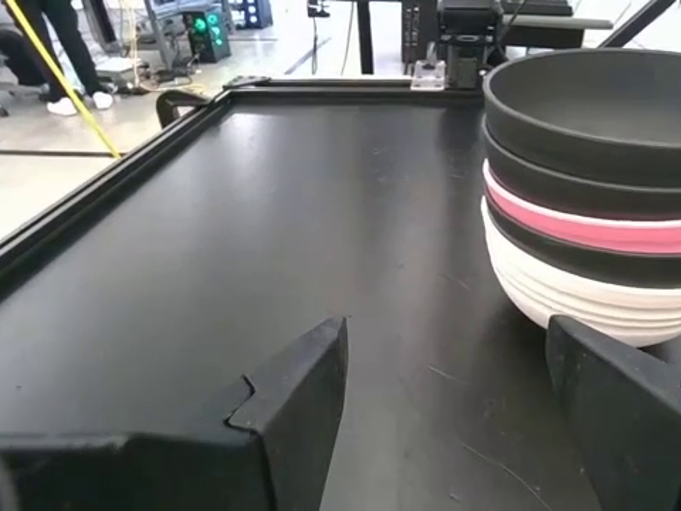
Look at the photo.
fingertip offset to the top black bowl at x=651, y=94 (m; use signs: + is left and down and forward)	-0.14, -0.06, +0.21
